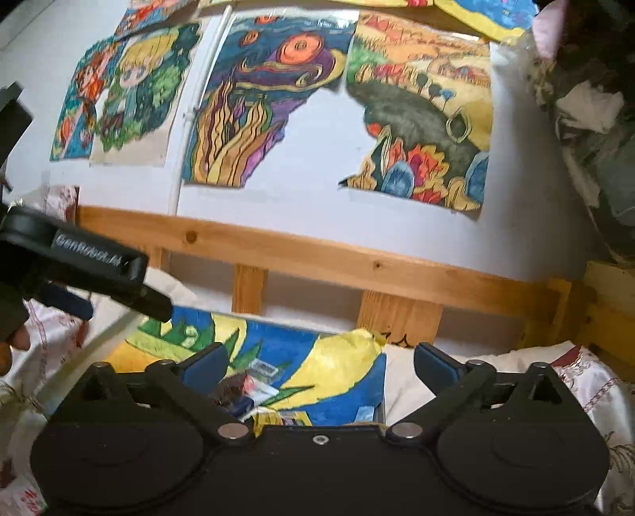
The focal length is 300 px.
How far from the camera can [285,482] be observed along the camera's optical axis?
4.2 centimetres

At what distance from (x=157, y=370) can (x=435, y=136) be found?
48.0cm

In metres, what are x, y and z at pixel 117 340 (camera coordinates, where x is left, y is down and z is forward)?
(0.279, 0.091, 0.331)

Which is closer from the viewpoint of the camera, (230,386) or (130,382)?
(130,382)

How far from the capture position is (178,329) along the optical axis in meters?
0.379

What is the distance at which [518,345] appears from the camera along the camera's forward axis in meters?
0.392

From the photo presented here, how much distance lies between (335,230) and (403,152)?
6.61 inches

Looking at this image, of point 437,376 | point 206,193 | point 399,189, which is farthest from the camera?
point 206,193

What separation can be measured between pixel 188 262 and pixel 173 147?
9.01 inches

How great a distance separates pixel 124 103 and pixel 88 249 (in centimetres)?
61.2

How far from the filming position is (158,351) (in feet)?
1.111

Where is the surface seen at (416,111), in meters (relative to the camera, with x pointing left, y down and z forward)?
(-0.154, -0.262, 0.409)

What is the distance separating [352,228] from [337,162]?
107 millimetres

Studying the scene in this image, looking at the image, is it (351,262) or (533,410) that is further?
(351,262)

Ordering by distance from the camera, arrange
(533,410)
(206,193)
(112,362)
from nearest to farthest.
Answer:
(533,410)
(112,362)
(206,193)

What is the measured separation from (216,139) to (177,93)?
155 mm

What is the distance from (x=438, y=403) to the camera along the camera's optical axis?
0.215ft

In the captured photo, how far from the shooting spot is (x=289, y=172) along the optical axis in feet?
1.502

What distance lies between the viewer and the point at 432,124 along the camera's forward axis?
411mm

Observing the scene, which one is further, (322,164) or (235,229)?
(322,164)

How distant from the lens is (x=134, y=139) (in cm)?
48.0

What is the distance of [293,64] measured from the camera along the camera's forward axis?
1.390 ft

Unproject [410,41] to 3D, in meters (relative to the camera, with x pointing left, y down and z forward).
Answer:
(-0.158, -0.412, 0.388)
